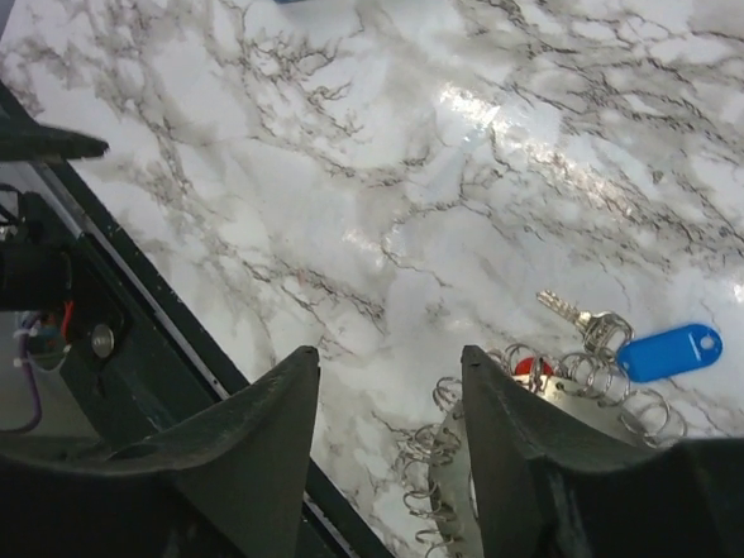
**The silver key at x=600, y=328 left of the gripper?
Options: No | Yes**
No

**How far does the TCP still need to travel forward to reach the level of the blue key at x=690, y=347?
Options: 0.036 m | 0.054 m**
0.054 m

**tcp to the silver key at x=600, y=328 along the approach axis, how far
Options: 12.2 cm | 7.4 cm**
7.4 cm

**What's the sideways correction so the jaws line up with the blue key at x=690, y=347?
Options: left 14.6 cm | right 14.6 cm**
right 14.6 cm

